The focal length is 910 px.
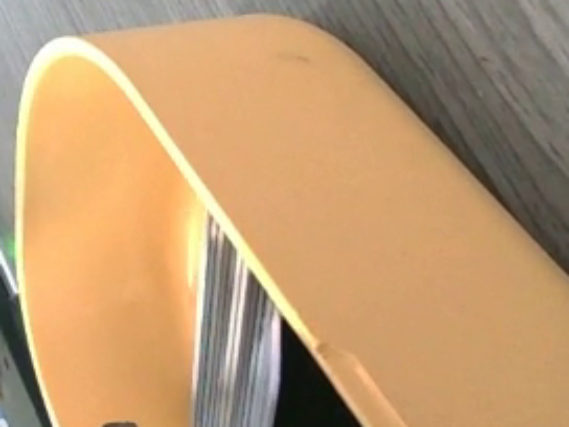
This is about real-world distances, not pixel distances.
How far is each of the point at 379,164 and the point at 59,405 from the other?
98 millimetres

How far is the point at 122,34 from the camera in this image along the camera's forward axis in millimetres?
131

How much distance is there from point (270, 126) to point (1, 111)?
23.3cm

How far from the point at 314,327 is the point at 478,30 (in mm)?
50

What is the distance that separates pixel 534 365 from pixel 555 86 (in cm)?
3.6

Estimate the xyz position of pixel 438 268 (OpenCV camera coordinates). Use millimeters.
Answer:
(18, 7, 108)

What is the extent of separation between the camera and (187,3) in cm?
19.0

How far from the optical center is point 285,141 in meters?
0.119

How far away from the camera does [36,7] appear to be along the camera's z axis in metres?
0.267

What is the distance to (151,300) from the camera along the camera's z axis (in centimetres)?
19.2

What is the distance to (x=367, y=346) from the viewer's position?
0.315 ft

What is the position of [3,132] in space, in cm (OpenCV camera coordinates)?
(-10.4, -2.9, 33.2)

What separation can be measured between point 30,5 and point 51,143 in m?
0.124

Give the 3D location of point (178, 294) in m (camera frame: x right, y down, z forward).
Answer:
(-0.023, 0.017, 0.193)

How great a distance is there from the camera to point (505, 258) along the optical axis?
0.369 ft

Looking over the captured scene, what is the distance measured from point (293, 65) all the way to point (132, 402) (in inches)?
3.55

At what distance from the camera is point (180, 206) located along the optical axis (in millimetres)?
185

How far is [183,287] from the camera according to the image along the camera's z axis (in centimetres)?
19.3

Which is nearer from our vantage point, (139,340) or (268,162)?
(268,162)

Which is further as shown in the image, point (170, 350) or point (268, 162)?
point (170, 350)
